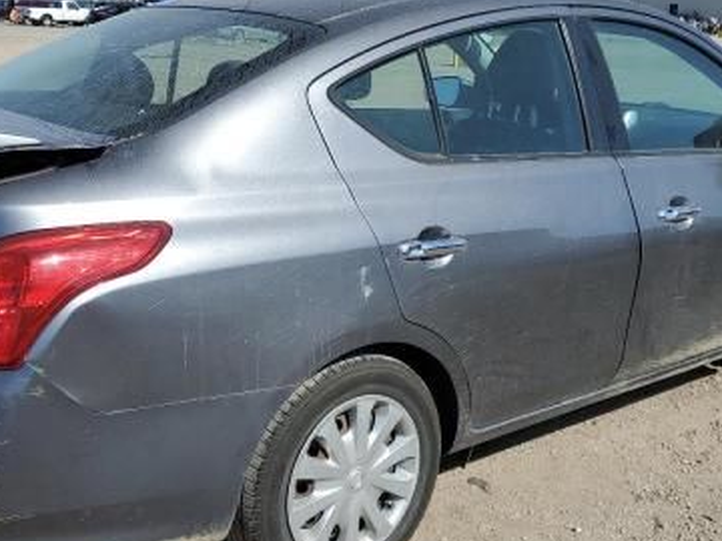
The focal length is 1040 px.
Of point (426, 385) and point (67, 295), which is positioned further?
point (426, 385)

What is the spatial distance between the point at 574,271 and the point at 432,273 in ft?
1.98

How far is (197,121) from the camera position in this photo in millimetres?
2554

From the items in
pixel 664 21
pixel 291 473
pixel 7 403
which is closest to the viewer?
pixel 7 403

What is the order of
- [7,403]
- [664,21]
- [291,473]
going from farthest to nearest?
[664,21] → [291,473] → [7,403]

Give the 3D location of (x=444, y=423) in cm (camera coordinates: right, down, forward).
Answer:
(25, 46, 317)

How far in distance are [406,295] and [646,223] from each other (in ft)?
3.55

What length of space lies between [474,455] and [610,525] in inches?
24.3

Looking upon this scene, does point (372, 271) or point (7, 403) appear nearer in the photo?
point (7, 403)

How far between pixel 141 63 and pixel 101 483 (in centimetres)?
133

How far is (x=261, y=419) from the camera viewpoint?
257cm

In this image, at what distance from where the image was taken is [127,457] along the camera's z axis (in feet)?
7.87

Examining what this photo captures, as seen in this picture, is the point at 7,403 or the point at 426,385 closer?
the point at 7,403

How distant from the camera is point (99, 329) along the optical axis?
2.30 m

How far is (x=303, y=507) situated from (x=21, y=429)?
814 millimetres

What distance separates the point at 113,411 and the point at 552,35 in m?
1.91

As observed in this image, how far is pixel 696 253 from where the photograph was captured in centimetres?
366

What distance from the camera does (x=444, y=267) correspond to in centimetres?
287

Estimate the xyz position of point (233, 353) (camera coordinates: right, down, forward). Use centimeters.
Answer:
(-30, 20, 248)

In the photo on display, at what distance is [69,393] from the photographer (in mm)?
2293

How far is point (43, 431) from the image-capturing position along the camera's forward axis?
228cm

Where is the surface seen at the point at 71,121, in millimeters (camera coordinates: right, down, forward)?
(-770, -397, 2753)

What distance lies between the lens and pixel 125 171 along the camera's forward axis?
241 cm
